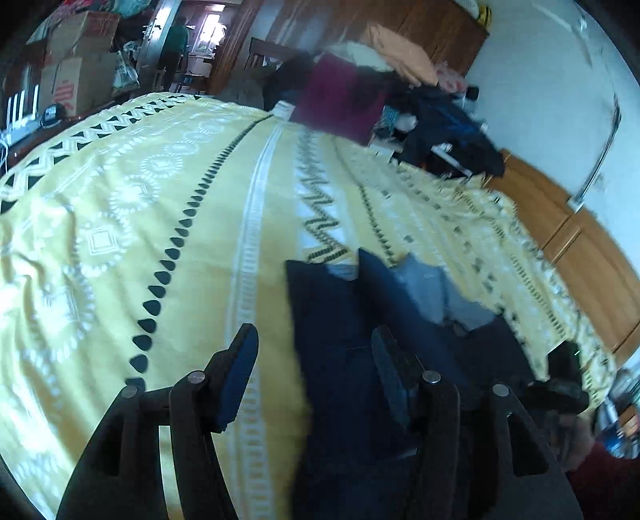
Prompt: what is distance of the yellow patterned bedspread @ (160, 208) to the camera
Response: 0.255 m.

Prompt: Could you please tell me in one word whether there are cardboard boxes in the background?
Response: Yes

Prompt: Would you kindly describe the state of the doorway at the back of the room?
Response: The doorway is open, showing another room beyond it.

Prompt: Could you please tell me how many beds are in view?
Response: There is one bed in view.

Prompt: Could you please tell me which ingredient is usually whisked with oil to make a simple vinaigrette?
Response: Vinegar

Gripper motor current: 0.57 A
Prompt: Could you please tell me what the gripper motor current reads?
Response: The gripper motor current reads 0.57 A.

